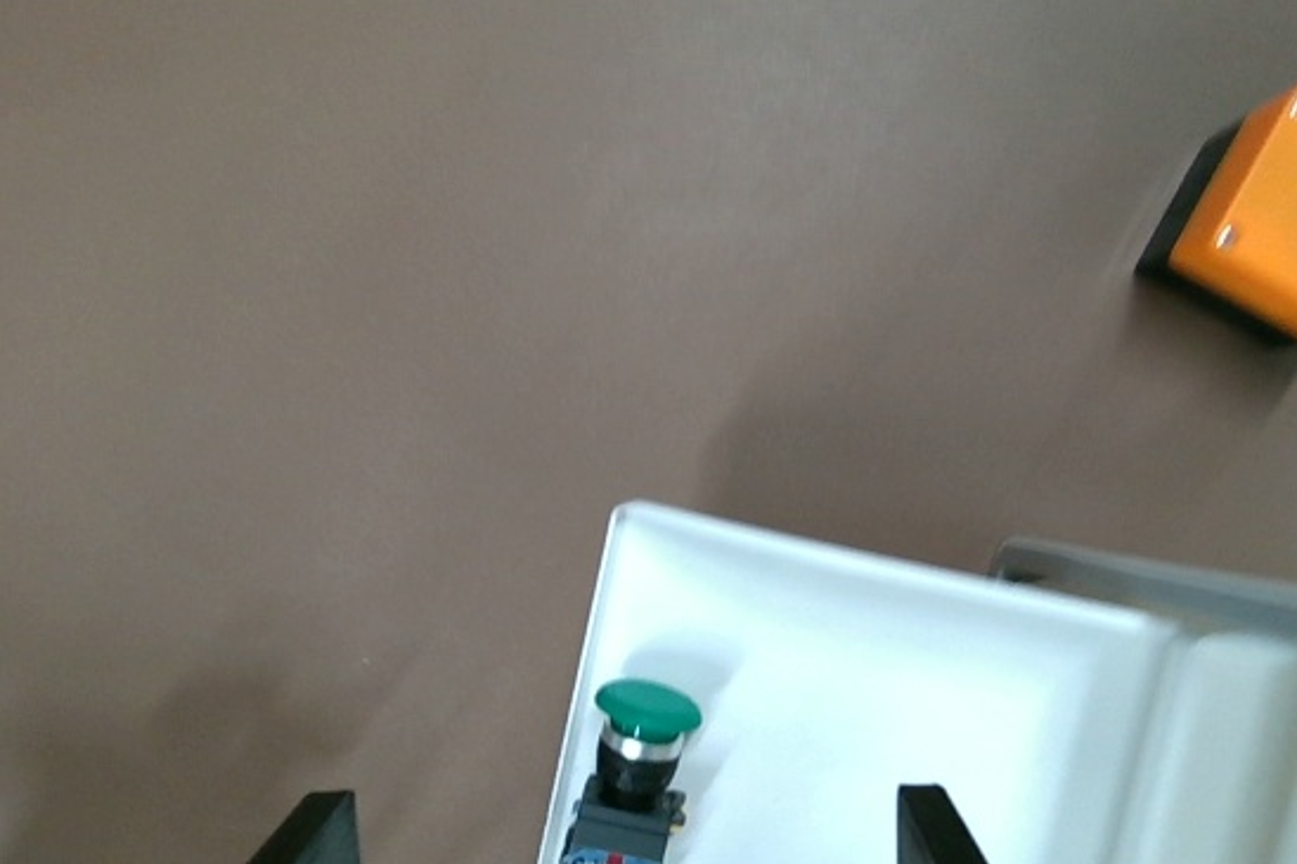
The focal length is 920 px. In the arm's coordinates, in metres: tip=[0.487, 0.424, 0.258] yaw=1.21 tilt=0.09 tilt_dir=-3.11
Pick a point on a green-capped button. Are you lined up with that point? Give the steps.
Green-capped button: pixel (652, 713)
Where the gripper would land: (669, 614)
Error right in the image ≈ -0.005 m
Error up in the image ≈ -0.026 m
Image right, in the arm's axes = (cos(yaw), sin(yaw)) = (cos(1.21), sin(1.21)) = (0.353, 0.936)
Image up, in the arm's axes = (-sin(yaw), cos(yaw)) = (-0.936, 0.353)
Move = error right × image right + error up × image up = -0.005 × (0.353, 0.936) + (-0.026) × (-0.936, 0.353) = (0.023, -0.014) m
Target = tip + move = (0.487, 0.424) + (0.023, -0.014) = (0.510, 0.410) m
Length of the move = √(0.023² + (-0.014)²) = 0.027 m
Lined up (within 0.02 m)? 0.027 ≥ 0.02, so no
